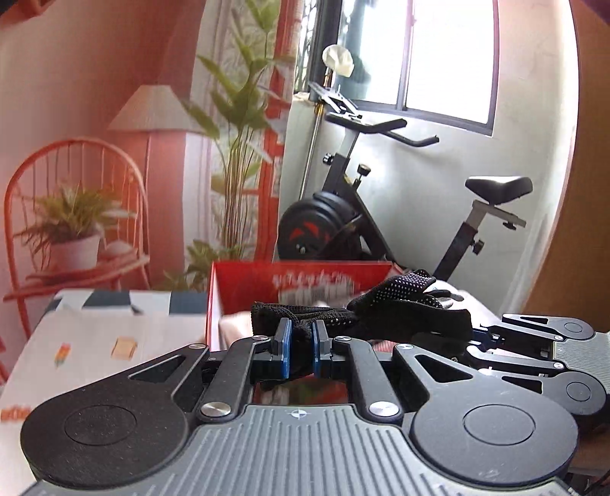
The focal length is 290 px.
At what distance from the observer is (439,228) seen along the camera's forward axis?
1.168 m

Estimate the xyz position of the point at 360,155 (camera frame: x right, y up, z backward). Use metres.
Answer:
(0.311, 0.526, -1.370)

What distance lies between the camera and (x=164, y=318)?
0.472m

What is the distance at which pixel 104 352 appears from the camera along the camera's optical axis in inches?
14.15

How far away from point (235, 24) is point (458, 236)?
100.5 centimetres

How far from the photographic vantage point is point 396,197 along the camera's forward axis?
1.301 metres

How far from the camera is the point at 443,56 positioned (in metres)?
1.047

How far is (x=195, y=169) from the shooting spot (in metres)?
0.759

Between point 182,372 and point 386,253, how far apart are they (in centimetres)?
108.8

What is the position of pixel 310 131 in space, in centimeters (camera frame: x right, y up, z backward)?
(6.1, 70.1, -147.2)

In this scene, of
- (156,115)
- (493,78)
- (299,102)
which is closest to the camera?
(156,115)

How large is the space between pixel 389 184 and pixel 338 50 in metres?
0.847

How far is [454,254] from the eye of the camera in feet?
2.972

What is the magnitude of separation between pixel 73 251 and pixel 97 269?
8.9 cm

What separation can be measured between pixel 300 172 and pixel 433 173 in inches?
28.49

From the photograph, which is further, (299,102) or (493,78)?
(299,102)

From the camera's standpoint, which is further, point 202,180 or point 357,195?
point 357,195

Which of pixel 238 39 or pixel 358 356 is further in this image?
pixel 238 39

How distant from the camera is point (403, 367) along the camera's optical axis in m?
0.084

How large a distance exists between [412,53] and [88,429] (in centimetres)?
172.3

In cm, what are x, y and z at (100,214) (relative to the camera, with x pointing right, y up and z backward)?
(-51.0, 11.3, -59.6)

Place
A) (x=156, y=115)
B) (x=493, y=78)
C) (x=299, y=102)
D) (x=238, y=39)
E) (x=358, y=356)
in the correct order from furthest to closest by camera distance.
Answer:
(x=299, y=102), (x=493, y=78), (x=238, y=39), (x=156, y=115), (x=358, y=356)

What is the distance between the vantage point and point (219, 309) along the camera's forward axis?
39.5 centimetres
